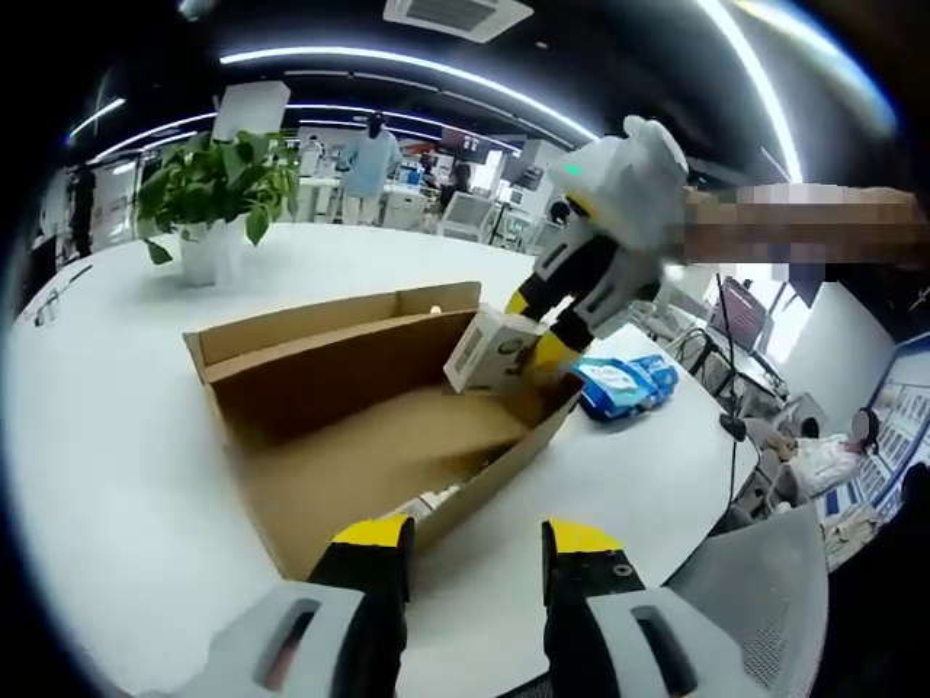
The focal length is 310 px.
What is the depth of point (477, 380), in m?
0.226
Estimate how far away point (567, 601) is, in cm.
5.7
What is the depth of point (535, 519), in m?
0.252
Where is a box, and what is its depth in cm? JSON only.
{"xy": [499, 341], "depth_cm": 20.9}
